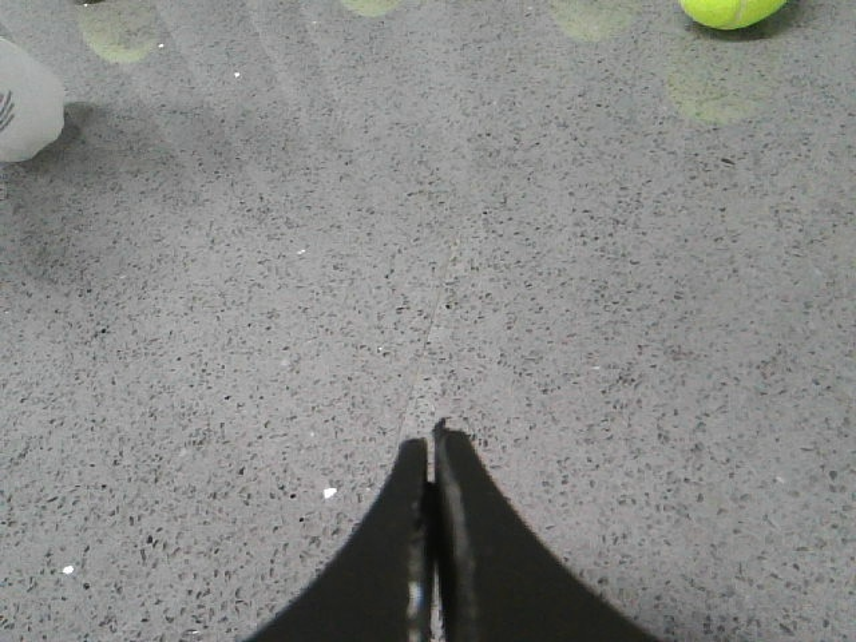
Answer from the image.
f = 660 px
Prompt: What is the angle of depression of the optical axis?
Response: 51°.

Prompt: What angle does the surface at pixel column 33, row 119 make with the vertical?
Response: 11°.

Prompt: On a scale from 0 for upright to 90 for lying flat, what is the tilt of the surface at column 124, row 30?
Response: 90°.

